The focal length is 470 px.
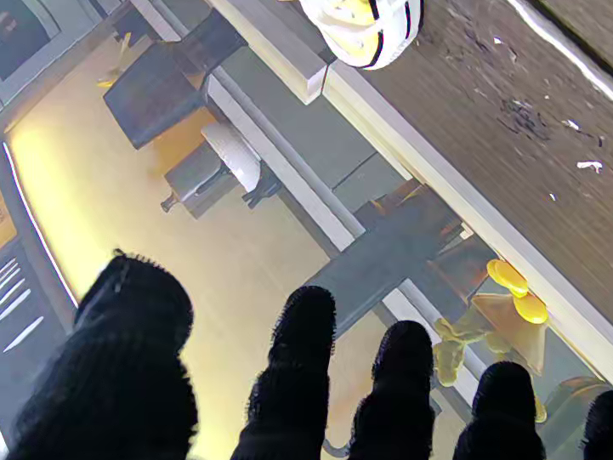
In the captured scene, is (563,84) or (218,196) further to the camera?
(218,196)

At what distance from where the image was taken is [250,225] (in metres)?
0.67

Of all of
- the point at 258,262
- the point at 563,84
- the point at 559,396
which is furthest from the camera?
the point at 258,262

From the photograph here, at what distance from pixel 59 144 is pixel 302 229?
19.13 inches

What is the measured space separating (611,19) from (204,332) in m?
0.60

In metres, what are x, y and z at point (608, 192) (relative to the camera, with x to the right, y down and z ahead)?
(0.184, -0.023, 0.260)

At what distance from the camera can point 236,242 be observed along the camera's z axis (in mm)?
673

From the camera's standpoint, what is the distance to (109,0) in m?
0.91

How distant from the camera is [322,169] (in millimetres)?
648

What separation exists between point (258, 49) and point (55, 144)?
0.39 meters

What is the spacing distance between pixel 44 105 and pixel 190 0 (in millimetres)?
318

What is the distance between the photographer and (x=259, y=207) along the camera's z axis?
0.67 metres

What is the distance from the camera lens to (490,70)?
11.37 inches

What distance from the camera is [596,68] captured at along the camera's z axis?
18.9cm

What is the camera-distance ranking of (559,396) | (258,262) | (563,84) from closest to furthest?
1. (563,84)
2. (559,396)
3. (258,262)

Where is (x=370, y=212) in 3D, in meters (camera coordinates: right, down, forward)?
(0.085, -0.022, 0.604)

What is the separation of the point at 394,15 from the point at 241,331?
0.47 metres

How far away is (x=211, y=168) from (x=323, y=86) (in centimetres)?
20.7

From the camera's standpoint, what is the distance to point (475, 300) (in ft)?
1.71

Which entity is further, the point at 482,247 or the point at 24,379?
the point at 24,379

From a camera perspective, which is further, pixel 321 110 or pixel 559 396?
pixel 321 110

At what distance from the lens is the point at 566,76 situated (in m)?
0.21

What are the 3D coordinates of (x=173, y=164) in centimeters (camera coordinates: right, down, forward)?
(-20.0, -10.0, 75.1)
